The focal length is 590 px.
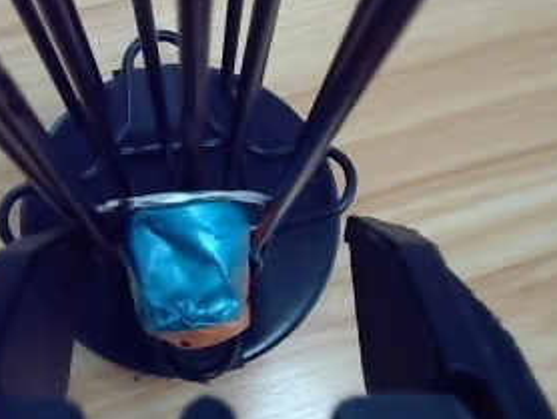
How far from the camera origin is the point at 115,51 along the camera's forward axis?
0.223 m

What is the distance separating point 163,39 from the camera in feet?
0.734

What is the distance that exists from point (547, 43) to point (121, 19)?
0.540 ft

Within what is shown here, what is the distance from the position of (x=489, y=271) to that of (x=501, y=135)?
52mm

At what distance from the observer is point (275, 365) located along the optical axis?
203 mm

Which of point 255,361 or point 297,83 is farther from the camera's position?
point 297,83

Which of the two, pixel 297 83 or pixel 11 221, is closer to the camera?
pixel 11 221

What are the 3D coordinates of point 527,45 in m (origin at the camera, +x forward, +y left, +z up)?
(0.248, -0.095, 0.063)

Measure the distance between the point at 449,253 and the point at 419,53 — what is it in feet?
0.256

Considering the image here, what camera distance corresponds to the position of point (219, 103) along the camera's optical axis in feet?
0.677

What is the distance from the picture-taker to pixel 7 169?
20.7 centimetres

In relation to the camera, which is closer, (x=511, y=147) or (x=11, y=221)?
(x=11, y=221)

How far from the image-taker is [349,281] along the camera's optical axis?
8.44 inches

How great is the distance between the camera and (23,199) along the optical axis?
19.9cm

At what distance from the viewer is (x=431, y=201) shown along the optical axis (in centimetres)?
22.6

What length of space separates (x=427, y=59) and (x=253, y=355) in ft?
0.432

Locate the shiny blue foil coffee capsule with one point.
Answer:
(193, 271)

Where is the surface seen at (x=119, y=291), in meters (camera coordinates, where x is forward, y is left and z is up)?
(0.194, 0.053, -0.027)
